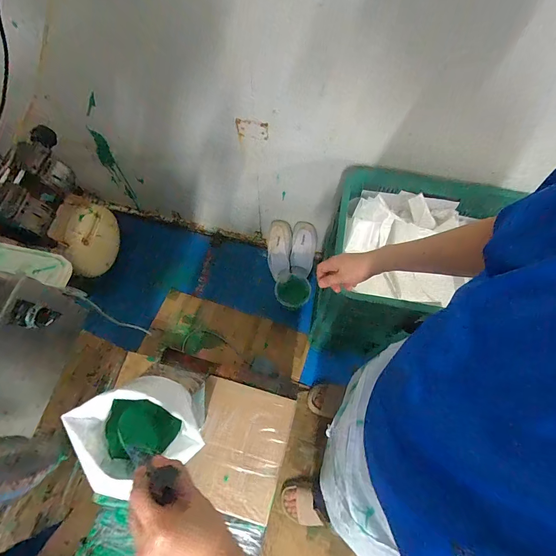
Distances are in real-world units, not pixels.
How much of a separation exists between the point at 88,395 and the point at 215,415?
1.381 ft

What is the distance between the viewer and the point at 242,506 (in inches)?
23.44

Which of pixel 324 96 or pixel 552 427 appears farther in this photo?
pixel 324 96

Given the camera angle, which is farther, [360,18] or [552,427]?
[360,18]

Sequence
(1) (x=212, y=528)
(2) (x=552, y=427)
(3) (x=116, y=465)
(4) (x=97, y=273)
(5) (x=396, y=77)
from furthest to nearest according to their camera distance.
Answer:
(4) (x=97, y=273) → (5) (x=396, y=77) → (3) (x=116, y=465) → (1) (x=212, y=528) → (2) (x=552, y=427)

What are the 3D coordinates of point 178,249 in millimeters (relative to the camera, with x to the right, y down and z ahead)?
(-438, -125, 1410)

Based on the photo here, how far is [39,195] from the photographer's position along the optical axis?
931 millimetres

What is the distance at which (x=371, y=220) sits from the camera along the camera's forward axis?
86.6 cm

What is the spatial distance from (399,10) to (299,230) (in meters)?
0.81

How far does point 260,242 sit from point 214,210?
0.24 metres

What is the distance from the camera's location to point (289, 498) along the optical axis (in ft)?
3.33

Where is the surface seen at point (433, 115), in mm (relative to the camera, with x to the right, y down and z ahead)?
(350, -366, 719)

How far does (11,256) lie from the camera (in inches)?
21.68

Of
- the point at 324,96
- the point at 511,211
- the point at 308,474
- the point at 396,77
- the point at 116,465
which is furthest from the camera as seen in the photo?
the point at 308,474

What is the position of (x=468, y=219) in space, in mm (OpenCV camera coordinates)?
(531, -164, 889)

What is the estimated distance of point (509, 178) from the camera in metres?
0.82

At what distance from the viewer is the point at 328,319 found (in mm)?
907

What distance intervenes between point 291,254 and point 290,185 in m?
0.30

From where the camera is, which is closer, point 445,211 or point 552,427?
point 552,427

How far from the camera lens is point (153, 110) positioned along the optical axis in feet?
2.97

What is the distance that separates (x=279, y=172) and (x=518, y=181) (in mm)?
644

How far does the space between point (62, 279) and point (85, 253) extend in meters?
0.67

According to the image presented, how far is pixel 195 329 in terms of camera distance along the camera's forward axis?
123.6 cm
